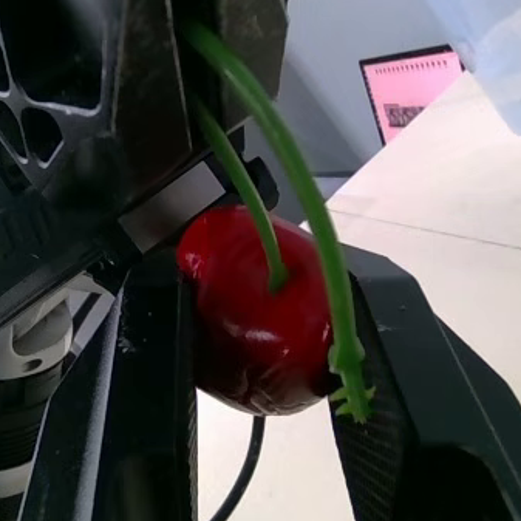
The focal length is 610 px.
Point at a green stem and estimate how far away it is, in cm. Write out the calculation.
Location: (209, 127)
Edge pixels: (206, 106), (284, 285)
Apparent size = √((284 − 206)² + (285 − 106)²) = 195 px
Real size ≈ 2.4 cm
Depth = focal length × real size ÷ apparent size = 610 × 2.4 ÷ 195 = 7.5 cm
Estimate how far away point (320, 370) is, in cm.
7.2
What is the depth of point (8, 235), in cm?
10.1
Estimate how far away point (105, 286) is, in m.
0.113
